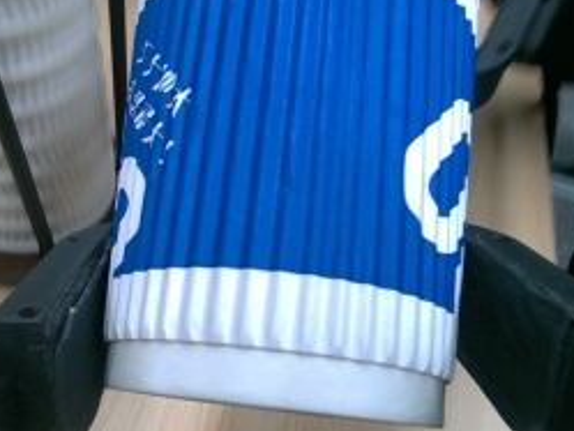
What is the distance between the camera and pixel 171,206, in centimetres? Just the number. 6.8
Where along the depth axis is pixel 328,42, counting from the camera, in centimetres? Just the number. 6.8
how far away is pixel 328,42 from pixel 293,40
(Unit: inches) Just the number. 0.2
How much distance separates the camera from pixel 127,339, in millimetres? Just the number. 68
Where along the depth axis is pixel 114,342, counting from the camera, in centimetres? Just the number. 7.1
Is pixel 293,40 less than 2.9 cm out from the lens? no
